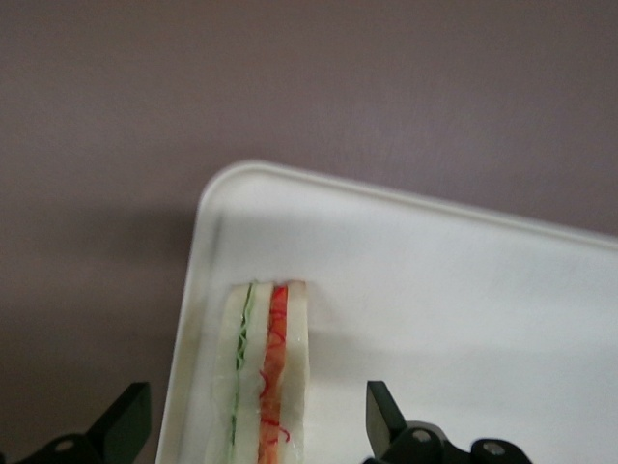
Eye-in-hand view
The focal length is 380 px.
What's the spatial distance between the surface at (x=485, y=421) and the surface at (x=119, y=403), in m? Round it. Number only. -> 0.22
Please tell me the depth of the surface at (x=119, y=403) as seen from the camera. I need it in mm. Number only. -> 121
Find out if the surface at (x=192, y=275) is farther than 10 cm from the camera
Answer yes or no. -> yes
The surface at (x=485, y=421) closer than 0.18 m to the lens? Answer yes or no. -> no
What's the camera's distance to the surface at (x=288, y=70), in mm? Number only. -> 220
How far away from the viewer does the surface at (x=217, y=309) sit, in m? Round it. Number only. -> 0.23
